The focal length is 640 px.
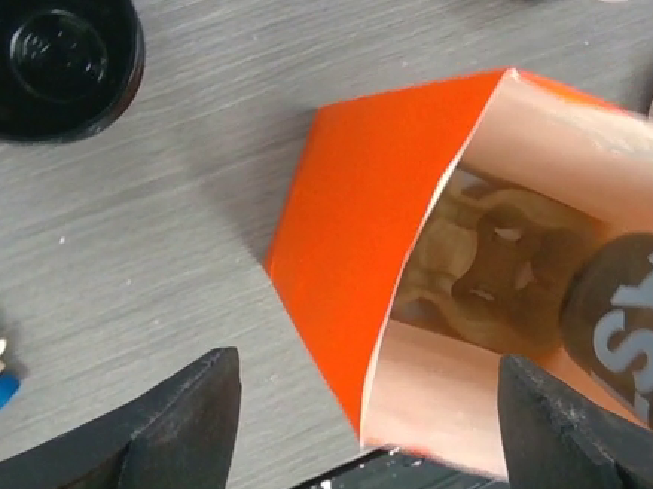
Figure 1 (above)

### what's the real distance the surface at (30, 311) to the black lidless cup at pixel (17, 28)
16.5 centimeters

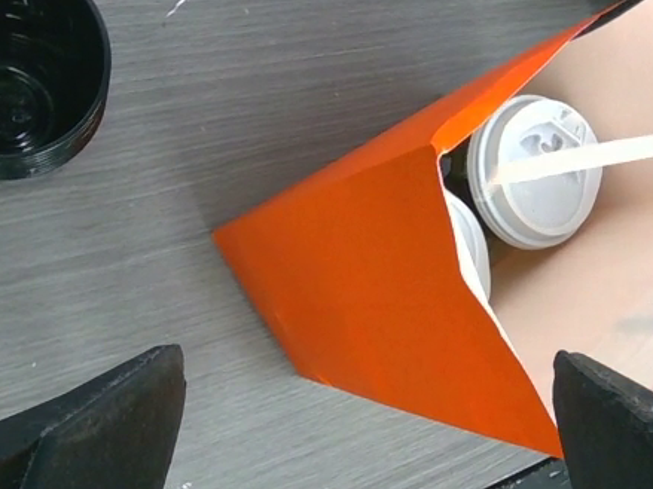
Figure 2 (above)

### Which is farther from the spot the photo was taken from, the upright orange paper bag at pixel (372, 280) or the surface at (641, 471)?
the upright orange paper bag at pixel (372, 280)

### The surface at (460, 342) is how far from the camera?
20.3 centimeters

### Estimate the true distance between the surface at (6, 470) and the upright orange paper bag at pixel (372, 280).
16.9 centimeters

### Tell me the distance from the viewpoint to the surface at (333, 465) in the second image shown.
42.3 centimeters

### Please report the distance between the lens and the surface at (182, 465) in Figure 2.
38.9 centimeters

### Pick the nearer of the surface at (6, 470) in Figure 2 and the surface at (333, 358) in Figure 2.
the surface at (6, 470) in Figure 2

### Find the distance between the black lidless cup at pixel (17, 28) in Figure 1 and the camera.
33.7 centimeters

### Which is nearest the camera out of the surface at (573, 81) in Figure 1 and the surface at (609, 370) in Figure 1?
the surface at (609, 370) in Figure 1

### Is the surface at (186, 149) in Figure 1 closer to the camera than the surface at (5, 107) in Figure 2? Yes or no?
no

